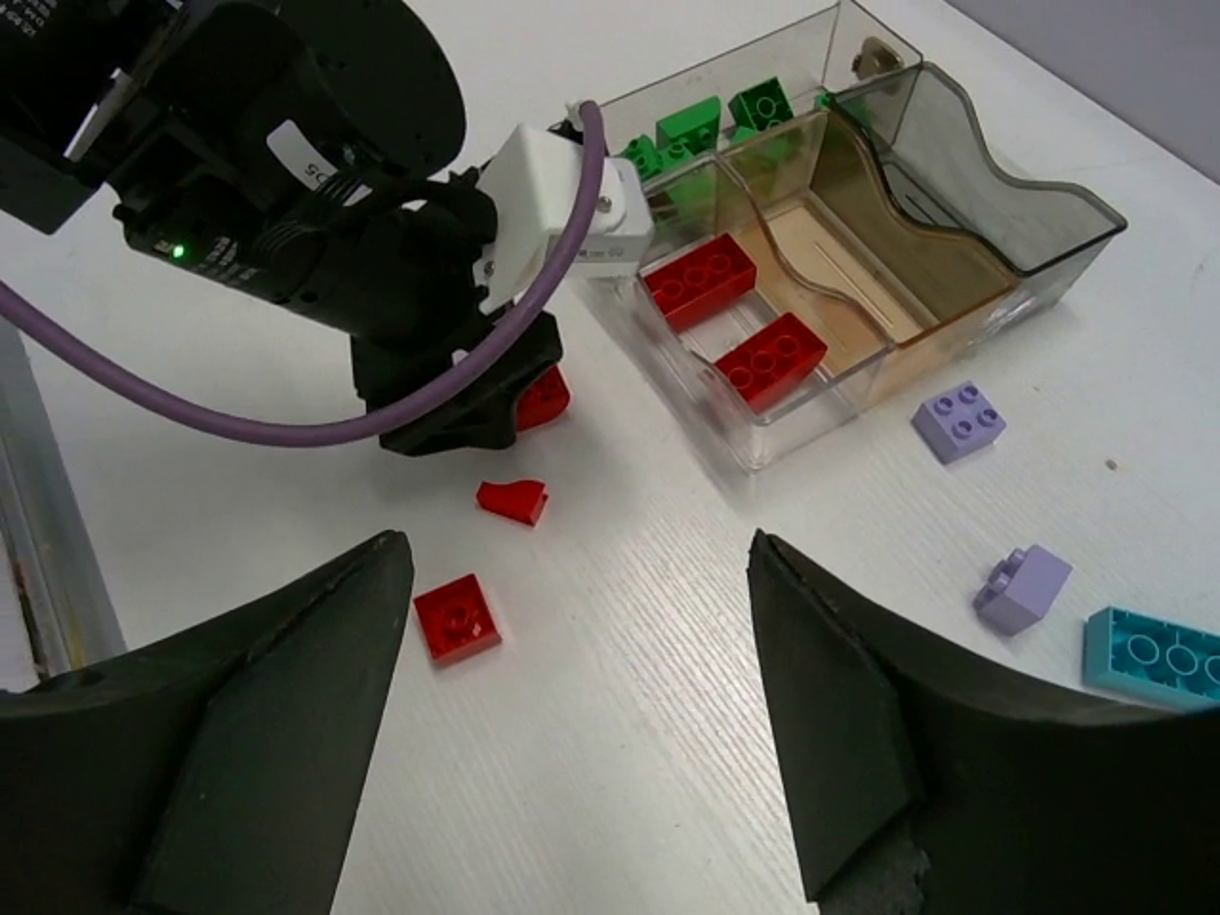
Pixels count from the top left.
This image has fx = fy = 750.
How far back from the lens is the lilac brick at (1022, 586)?
A: 33.7 cm B: 61.0 cm
A
The small red lego at (454, 614) — how wide is it in reality?
A: 23.0 cm B: 6.2 cm C: 11.9 cm D: 3.2 cm
D
